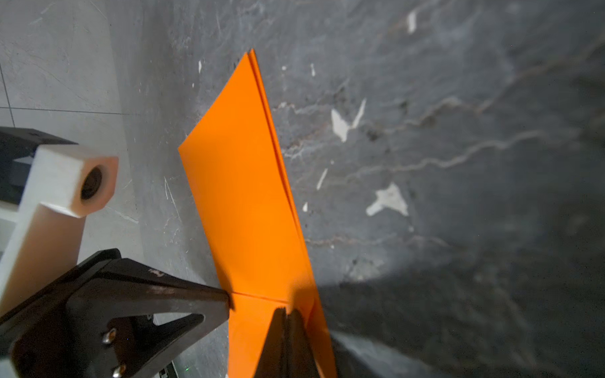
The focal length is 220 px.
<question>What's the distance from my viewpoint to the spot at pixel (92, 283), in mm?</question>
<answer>Somewhere near 117 mm.</answer>
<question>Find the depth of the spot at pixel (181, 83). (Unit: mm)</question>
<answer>Maybe 161 mm.</answer>
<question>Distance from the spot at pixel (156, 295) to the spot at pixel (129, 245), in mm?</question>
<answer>Close to 593 mm.</answer>
